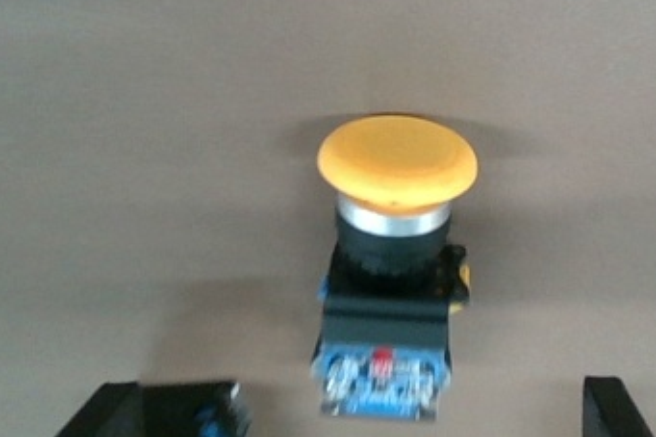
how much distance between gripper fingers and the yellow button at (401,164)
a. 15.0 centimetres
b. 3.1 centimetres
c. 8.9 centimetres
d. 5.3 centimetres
d.
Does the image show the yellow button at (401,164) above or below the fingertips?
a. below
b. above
b.
